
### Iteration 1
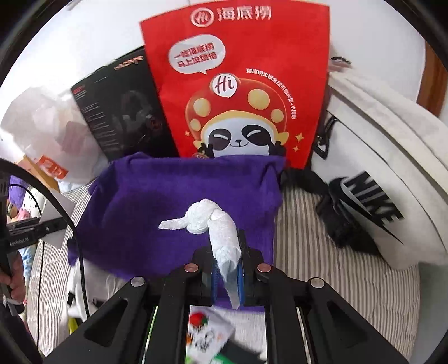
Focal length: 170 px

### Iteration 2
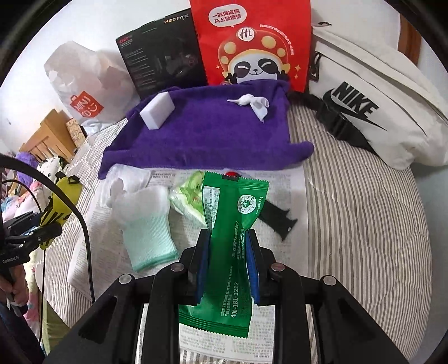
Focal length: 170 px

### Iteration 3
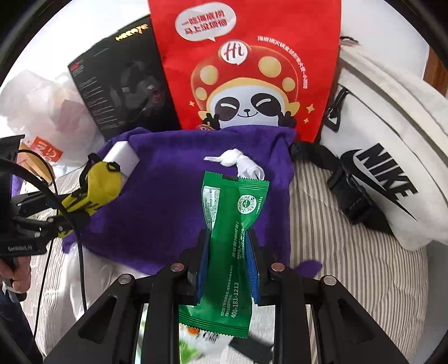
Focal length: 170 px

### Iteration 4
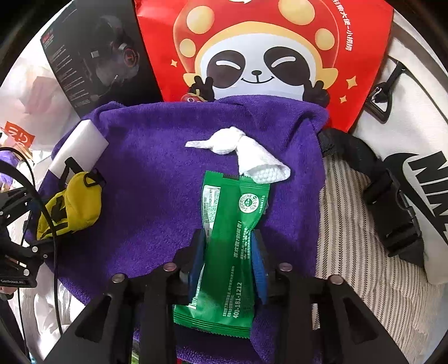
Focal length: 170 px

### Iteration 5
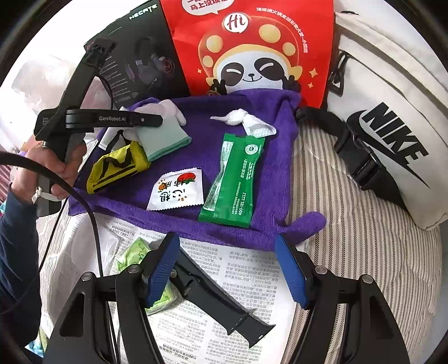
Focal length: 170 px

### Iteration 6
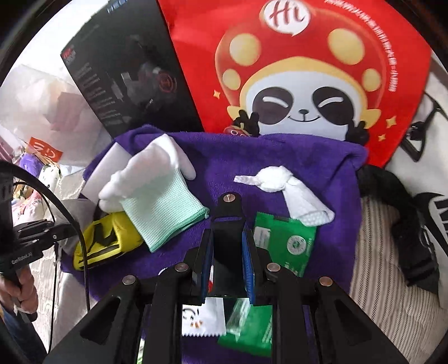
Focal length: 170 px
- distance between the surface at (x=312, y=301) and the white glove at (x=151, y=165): 17cm
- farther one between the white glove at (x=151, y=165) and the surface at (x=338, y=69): the white glove at (x=151, y=165)
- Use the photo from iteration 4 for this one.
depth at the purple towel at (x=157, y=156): 17cm
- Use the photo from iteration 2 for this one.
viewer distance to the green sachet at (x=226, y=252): 11cm
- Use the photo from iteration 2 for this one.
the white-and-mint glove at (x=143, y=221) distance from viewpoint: 20cm
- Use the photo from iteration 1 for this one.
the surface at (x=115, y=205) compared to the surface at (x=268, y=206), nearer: the surface at (x=268, y=206)
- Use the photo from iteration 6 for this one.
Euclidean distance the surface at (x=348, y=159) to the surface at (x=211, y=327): 18cm
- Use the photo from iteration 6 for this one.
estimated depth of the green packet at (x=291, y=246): 13cm
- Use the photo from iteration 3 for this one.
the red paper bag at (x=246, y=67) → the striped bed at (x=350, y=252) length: 27cm
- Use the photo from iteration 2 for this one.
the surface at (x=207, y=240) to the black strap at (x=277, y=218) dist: 12cm
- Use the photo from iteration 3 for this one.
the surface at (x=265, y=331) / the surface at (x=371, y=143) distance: 25cm
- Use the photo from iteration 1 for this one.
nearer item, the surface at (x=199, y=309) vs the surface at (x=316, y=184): the surface at (x=199, y=309)
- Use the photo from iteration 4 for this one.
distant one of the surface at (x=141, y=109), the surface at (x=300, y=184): the surface at (x=141, y=109)
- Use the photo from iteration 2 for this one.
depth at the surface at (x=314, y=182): 23cm
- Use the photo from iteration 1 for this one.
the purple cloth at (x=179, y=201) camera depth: 28cm
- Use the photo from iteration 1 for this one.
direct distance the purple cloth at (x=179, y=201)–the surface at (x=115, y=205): 14cm
